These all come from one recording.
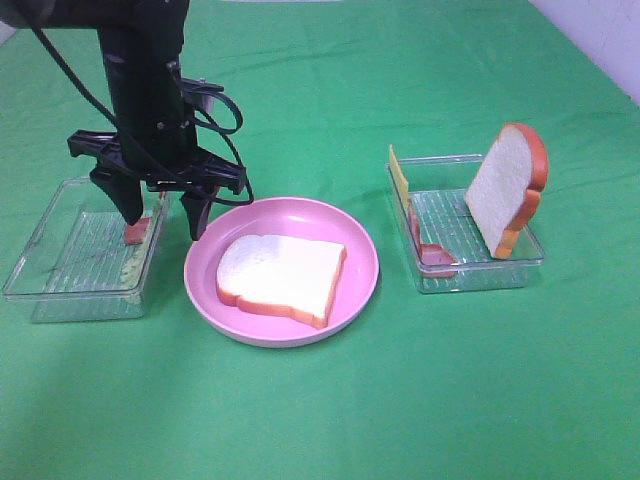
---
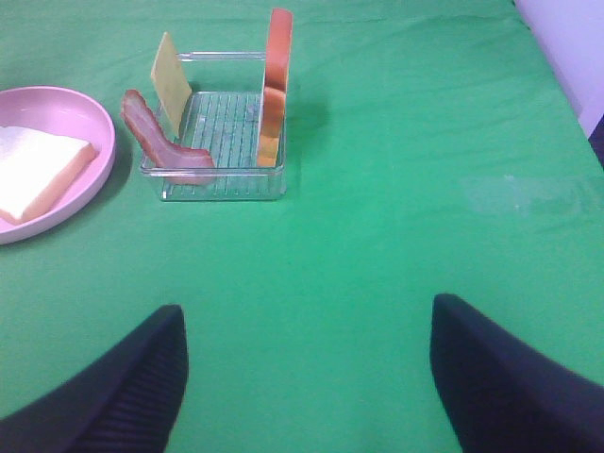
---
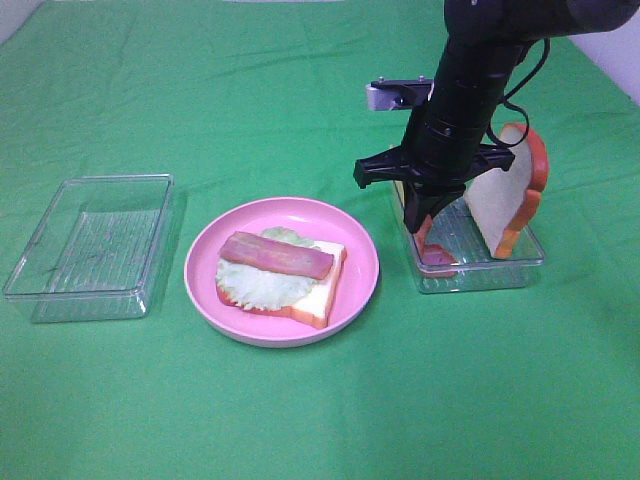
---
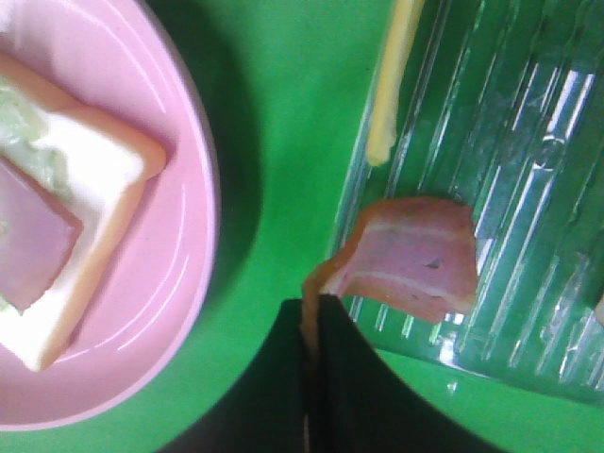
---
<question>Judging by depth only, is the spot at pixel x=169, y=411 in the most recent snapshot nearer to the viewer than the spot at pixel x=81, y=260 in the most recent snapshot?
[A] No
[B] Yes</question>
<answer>A</answer>
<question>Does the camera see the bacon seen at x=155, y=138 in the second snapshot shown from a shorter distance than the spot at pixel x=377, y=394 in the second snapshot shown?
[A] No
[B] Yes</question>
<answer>A</answer>
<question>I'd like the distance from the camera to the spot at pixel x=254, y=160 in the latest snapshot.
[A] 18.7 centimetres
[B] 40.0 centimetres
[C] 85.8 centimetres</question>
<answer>A</answer>
